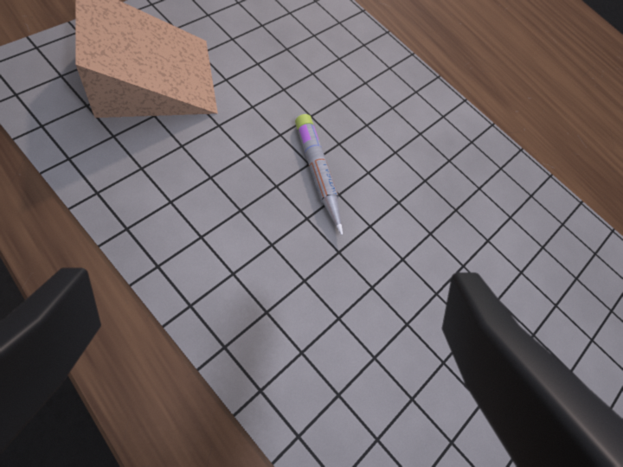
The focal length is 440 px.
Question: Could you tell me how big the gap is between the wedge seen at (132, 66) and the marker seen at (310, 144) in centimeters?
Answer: 5.8 cm

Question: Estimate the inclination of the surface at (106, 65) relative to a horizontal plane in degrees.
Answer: 30°

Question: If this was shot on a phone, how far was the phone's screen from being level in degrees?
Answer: 28°

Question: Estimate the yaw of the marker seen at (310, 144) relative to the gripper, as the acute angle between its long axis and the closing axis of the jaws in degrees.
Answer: 73°

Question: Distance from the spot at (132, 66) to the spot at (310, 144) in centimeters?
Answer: 13.0 cm

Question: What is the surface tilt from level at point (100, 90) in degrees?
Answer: 90°

